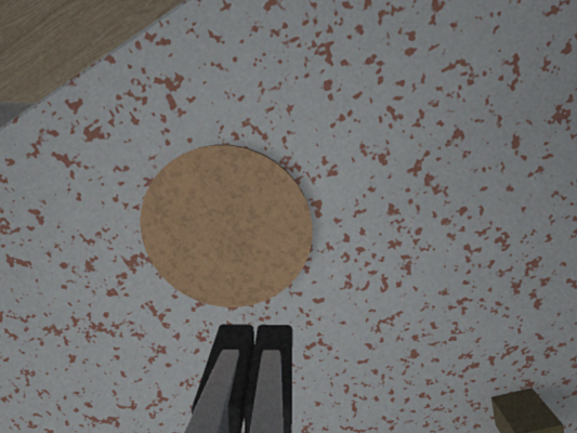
Tell me if the spot at pixel [107, 81] is farther away than the block @ [528, 427]. -> No.
Assess if the spot at pixel [20, 427] is at a larger distance from the camera than the spot at pixel [165, 20]. -> Yes.
Give the depth of the coaster @ [226, 225] relative to the camera. Reply in plain English. -> Maybe 185 millimetres.
Say which is nearer to the lens: the spot at pixel [415, 112] or the spot at pixel [125, 280]. Reply in plain English. -> The spot at pixel [415, 112] is closer.
What is the distance between the block @ [528, 427] and the spot at pixel [135, 235], measured point to point? Reply in plain English. -> They're about 251 millimetres apart.
Let me know the depth of the spot at pixel [135, 235]. Reply in plain English. -> Depth: 192 millimetres.
Depth estimate for the spot at pixel [21, 123], please. Reply in plain English. -> Looks like 175 millimetres.
What is the true 3D distance from the coaster @ [226, 225] to the spot at pixel [20, 427]? Reply in plain English. -> Around 209 millimetres.
